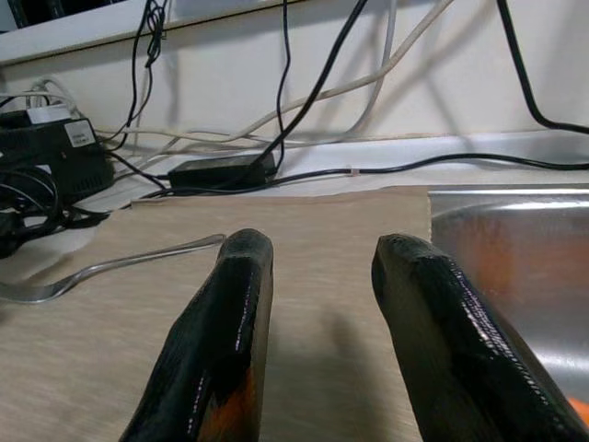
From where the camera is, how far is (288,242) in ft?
0.993

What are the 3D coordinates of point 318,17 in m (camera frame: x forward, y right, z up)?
(0.414, 0.027, 0.225)

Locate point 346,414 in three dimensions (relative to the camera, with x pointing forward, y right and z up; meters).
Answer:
(0.149, 0.021, -0.082)

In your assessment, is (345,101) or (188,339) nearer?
(188,339)

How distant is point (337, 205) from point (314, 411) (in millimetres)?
223

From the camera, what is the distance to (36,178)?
423 millimetres

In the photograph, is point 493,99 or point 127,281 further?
point 493,99

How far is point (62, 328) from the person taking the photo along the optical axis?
0.785ft

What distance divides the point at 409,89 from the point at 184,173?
0.298 metres

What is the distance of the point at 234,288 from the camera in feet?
0.228

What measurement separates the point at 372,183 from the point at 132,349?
0.300m

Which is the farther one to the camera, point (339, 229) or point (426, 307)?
point (339, 229)

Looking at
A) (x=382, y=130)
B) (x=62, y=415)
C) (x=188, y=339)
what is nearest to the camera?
(x=188, y=339)

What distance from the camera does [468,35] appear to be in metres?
0.378

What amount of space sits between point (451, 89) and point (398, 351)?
15.41 inches

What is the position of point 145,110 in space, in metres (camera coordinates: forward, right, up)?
(0.548, -0.224, 0.156)

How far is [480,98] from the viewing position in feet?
1.312

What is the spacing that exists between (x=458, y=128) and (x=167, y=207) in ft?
1.138

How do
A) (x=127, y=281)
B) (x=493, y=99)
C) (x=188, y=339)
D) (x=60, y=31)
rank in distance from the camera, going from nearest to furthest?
(x=188, y=339) < (x=127, y=281) < (x=493, y=99) < (x=60, y=31)

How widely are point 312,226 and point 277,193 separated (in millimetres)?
123

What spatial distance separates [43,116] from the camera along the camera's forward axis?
502 mm

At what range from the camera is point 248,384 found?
0.061m

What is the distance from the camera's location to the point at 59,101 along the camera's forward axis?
1.931ft
